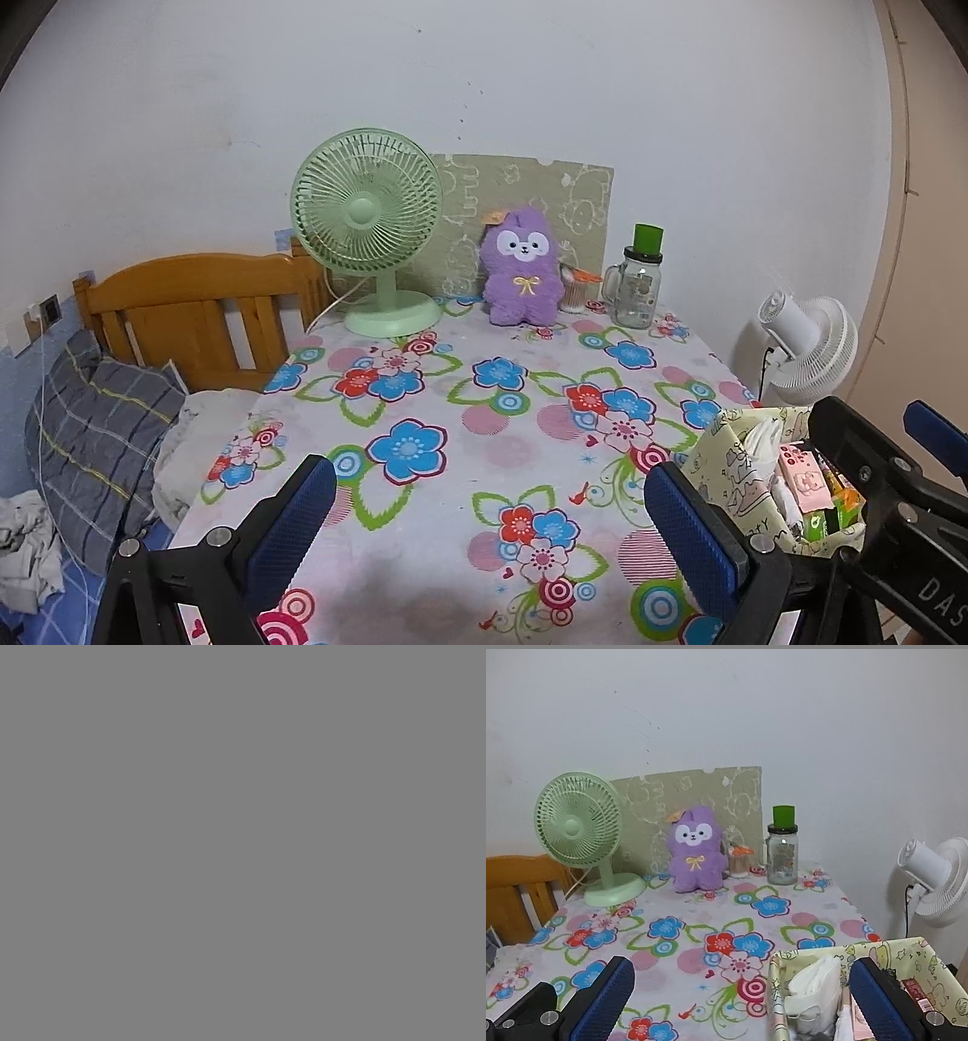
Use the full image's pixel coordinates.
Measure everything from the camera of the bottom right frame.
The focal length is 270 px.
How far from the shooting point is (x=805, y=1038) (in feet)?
0.747

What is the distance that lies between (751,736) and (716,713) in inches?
4.53

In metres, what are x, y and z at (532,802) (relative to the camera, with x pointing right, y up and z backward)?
(-0.607, 0.156, -0.701)

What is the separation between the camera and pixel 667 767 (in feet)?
2.328

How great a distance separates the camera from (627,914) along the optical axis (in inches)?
22.27

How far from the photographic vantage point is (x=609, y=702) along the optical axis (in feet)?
2.107

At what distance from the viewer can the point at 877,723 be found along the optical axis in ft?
2.198

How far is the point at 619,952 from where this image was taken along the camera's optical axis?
1.423ft

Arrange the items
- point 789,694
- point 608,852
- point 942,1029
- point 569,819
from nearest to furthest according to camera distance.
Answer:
point 942,1029 < point 569,819 < point 608,852 < point 789,694

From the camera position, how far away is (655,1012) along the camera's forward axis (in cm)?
30.6

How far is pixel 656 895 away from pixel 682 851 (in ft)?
0.414

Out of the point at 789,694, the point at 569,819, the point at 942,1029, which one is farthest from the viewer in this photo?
the point at 789,694

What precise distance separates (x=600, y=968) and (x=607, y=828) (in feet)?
0.919

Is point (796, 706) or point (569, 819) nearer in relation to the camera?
point (569, 819)

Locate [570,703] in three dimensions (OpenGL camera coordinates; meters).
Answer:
(-0.454, 0.427, -0.630)

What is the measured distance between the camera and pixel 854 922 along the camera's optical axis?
1.549 ft

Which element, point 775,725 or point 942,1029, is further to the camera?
point 775,725

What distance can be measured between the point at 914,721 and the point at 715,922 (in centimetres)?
84.0

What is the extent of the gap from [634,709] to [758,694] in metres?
0.332

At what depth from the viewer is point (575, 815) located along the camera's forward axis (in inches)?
19.69

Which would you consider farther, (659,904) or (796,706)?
(796,706)

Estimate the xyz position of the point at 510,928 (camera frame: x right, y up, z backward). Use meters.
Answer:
(-0.842, -0.280, -0.781)

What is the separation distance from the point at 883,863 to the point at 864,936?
1.545 ft
